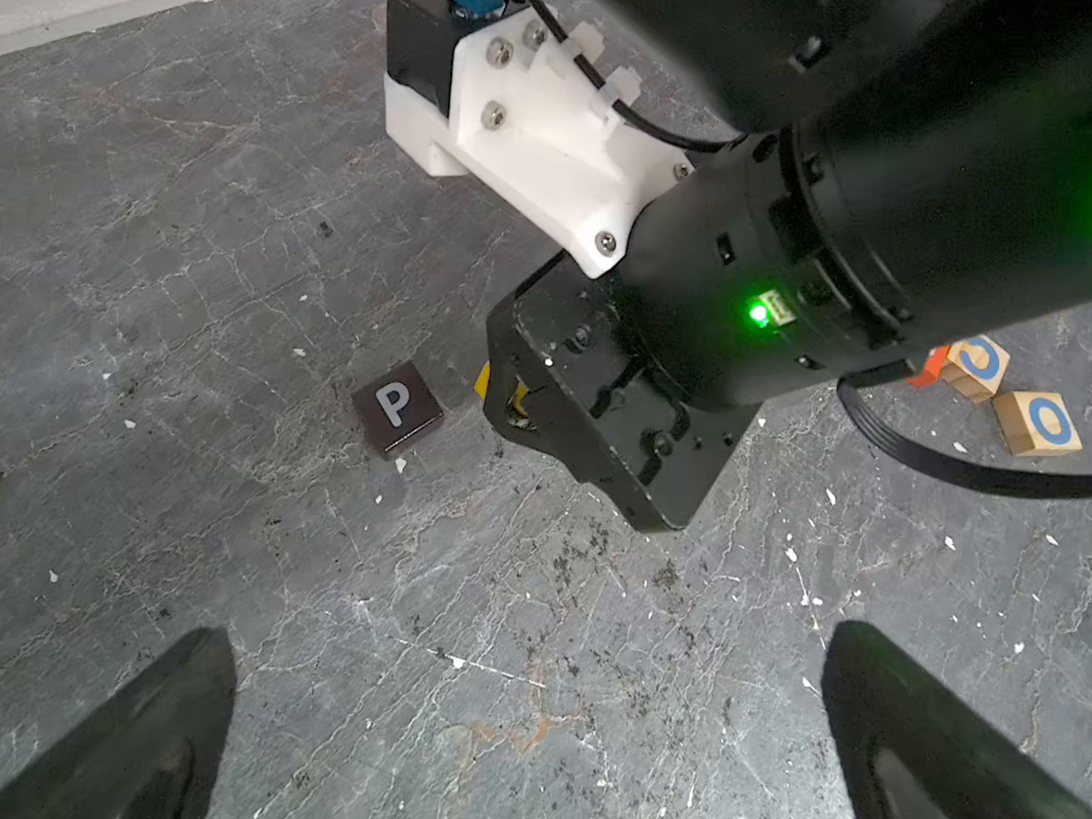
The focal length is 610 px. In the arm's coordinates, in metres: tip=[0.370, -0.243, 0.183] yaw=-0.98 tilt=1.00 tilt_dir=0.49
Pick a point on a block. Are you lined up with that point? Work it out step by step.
Block: pixel (1039, 431)
Going straight down, the gripper lands at: (466, 686)
Error right in the picture ≈ 0.292 m
Error up in the picture ≈ 0.107 m
Picture right, in the arm's axes = (cos(yaw), sin(yaw)) = (cos(-0.98), sin(-0.98)) = (0.557, -0.830)
Picture up, in the arm's axes = (-sin(yaw), cos(yaw)) = (0.830, 0.557)
Move = error right · picture right + error up · picture up = 0.292 · (0.557, -0.830) + 0.107 · (0.830, 0.557) = (0.251, -0.183) m
Goal = tip + move = (0.370, -0.243) + (0.251, -0.183) = (0.621, -0.426) m
Distance to move = √(0.251² + (-0.183)²) = 0.311 m
Lined up (within 0.02 m)? 0.311 ≥ 0.02, so no
